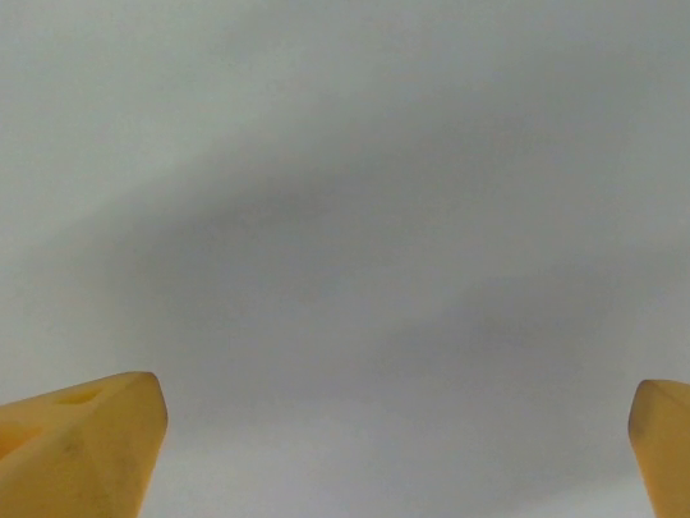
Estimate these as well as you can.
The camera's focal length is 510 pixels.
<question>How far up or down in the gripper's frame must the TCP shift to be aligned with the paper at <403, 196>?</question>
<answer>up 2.9 cm</answer>
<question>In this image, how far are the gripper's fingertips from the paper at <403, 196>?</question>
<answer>4.2 cm</answer>
